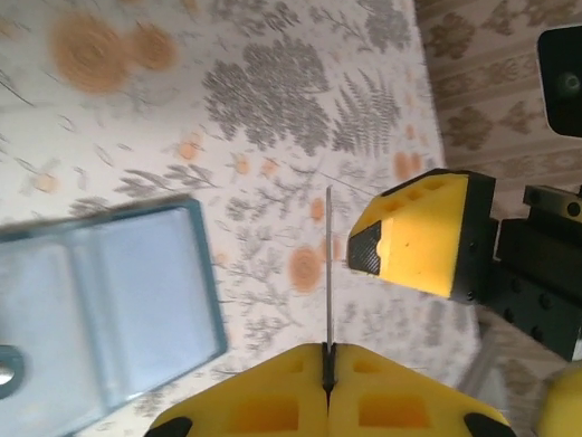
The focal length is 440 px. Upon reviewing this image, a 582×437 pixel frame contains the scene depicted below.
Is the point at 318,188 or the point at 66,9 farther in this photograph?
the point at 318,188

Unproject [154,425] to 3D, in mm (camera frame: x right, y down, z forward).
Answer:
(-20, 30, 64)

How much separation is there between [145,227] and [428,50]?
567 mm

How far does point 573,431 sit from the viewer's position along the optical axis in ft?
0.272

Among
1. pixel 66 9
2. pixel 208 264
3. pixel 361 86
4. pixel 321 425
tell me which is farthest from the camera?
pixel 361 86

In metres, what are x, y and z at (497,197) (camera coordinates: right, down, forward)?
(0.316, -0.032, 0.643)

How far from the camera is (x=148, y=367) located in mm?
252

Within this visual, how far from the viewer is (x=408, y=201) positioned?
18.2 cm

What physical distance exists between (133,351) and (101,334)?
2.2 centimetres

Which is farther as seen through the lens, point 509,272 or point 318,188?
point 318,188

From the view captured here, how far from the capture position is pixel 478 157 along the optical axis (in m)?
0.646

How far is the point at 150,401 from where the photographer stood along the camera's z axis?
0.259m

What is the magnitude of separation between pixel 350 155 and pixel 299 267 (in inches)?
5.32

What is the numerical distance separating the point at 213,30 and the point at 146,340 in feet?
0.711

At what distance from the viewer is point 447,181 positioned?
0.185 metres

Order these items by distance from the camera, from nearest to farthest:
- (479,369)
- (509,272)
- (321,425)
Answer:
(321,425) → (509,272) → (479,369)

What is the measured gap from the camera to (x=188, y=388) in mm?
278

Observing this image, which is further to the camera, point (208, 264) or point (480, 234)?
point (208, 264)

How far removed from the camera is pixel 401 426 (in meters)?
0.071

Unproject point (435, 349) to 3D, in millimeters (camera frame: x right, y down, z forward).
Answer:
(183, 166, 543)

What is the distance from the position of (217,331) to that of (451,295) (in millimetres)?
159

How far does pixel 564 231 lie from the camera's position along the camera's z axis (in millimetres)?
174

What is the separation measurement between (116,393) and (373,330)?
0.888ft
